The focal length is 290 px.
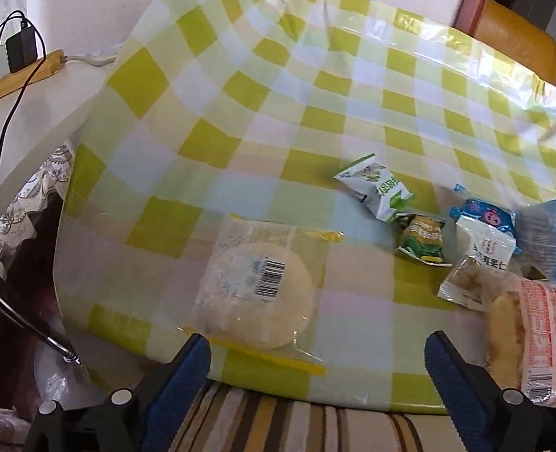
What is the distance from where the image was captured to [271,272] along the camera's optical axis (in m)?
0.17

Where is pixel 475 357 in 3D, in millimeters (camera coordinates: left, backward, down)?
(-154, -175, 102)

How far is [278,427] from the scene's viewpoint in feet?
0.47

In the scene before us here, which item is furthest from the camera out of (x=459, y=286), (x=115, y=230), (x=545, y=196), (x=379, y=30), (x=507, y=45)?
(x=507, y=45)

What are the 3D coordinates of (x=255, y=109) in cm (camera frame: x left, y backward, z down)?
(3.2, -36.0, -15.1)

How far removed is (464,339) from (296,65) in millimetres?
443

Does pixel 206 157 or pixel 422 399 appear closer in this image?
pixel 422 399

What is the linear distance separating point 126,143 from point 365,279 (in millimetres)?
245

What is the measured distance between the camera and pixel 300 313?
161 millimetres

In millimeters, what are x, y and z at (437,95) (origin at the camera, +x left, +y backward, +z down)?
(-279, -443, -250)

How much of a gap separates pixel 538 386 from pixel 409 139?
0.34 m

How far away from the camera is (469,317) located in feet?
0.65

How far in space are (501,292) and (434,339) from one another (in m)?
0.14

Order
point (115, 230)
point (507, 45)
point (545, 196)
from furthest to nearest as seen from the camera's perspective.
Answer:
point (507, 45) > point (545, 196) > point (115, 230)

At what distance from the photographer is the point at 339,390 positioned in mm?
166

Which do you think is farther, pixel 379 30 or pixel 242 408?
pixel 379 30

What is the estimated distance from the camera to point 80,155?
0.21 meters

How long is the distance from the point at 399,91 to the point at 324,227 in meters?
0.35

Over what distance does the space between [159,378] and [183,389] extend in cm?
1.0

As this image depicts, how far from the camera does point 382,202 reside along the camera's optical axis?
24.9 centimetres

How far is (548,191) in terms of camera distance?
0.34 metres

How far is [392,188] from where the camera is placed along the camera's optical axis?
255 millimetres
